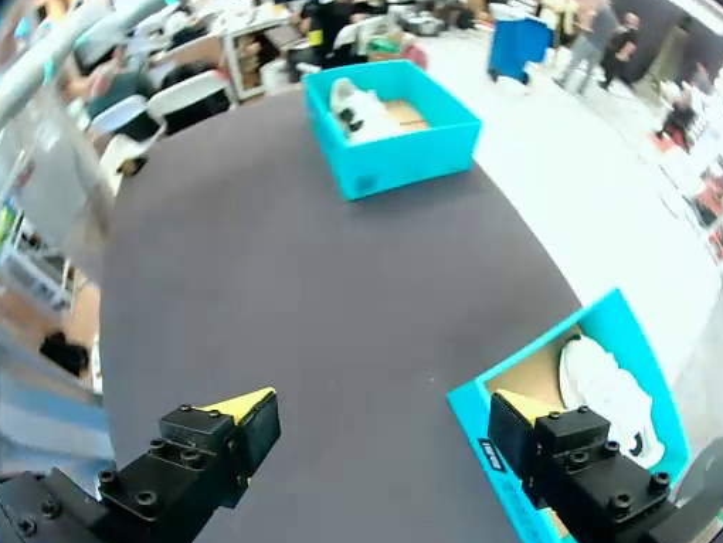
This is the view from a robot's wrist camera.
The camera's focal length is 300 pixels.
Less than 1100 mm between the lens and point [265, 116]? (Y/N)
Y
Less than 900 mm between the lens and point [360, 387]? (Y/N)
Y
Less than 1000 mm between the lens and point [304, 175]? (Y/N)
Y
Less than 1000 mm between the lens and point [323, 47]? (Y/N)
N
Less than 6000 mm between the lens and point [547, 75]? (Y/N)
Y
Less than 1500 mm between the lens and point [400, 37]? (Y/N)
N
